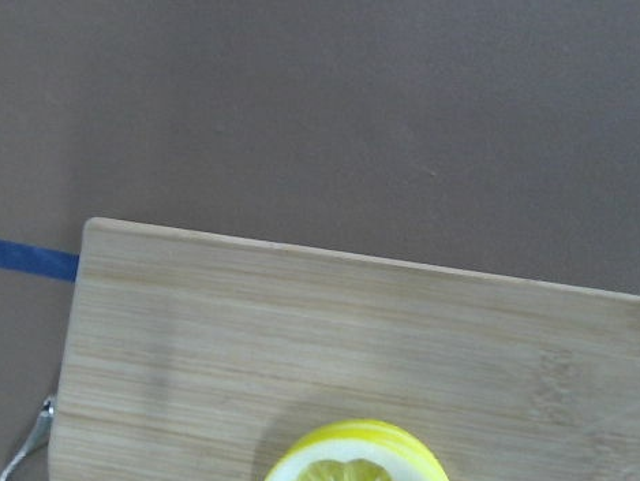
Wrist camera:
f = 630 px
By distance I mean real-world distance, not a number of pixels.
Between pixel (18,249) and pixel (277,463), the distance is 0.123 metres.
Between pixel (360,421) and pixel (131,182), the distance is 0.116 metres.
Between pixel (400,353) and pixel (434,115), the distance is 0.083 metres.
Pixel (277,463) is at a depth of 0.186 metres.
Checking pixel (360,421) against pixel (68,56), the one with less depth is pixel (360,421).
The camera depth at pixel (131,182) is 0.225 metres.
